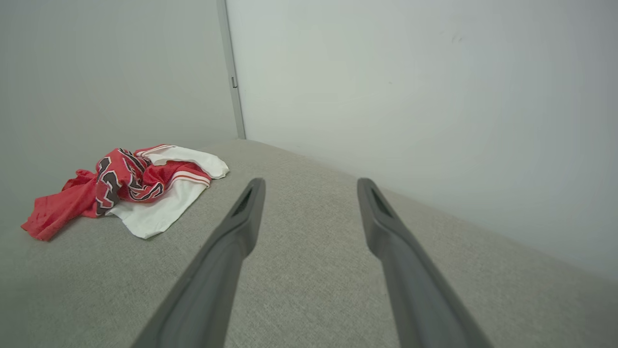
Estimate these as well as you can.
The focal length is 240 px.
What distance separates the point at (405,57) from the camera? Measure in centimeters.
47.0 cm
What distance separates the point at (308,86) from the camera? Measure in centimeters.
65.1 cm
What distance separates the point at (407,14) from the camera? Measure in centimeters.
44.3 cm
What distance separates the point at (500,31) from the camera? Measure in centimeters.
36.7 cm
What distance separates the point at (298,301) from the camera? Measure in centimeters.
23.5 cm
What distance separates the point at (491,295) from the camera? Measure in centimeters.
24.3 cm
Could you check if the point at (363,61) is closer to the camera than 30 cm?
No
